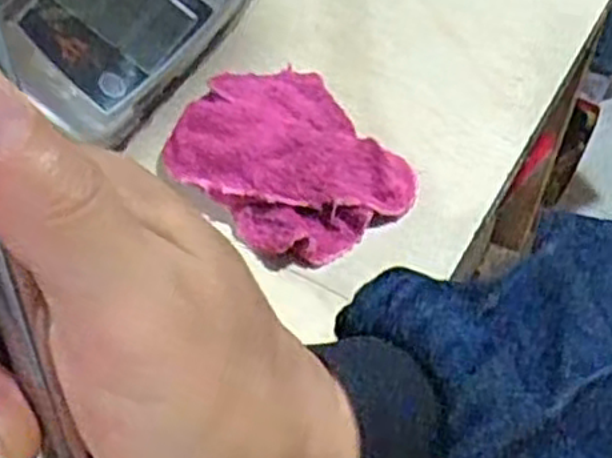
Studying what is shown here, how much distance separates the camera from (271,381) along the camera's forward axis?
0.184m

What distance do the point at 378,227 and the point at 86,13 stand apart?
252 mm

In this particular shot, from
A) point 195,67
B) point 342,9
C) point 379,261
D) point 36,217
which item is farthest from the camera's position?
point 342,9

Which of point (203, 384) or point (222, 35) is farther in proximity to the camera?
point (222, 35)

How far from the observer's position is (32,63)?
1.860ft

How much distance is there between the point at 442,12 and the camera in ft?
2.348

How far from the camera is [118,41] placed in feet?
1.984

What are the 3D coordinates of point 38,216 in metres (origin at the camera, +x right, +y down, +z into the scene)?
(-0.048, -0.002, 0.154)

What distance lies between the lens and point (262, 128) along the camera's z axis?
22.73 inches

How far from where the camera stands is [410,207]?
0.586 meters

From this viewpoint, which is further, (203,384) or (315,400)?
(315,400)

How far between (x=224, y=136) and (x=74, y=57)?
0.119 m

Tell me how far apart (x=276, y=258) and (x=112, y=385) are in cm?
39.4

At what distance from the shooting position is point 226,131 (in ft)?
1.872

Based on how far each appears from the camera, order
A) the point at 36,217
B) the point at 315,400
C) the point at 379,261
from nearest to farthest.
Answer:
the point at 36,217 < the point at 315,400 < the point at 379,261

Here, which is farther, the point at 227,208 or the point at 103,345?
the point at 227,208

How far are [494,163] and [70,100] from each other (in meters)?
0.300

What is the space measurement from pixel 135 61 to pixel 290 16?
0.151 metres

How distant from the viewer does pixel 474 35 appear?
2.321 ft

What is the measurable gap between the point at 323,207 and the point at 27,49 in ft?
0.724

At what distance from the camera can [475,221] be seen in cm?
59.2

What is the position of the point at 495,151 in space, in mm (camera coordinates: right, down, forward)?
(138, -57, 637)

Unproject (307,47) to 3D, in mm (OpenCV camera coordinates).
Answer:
(1, -144, 680)
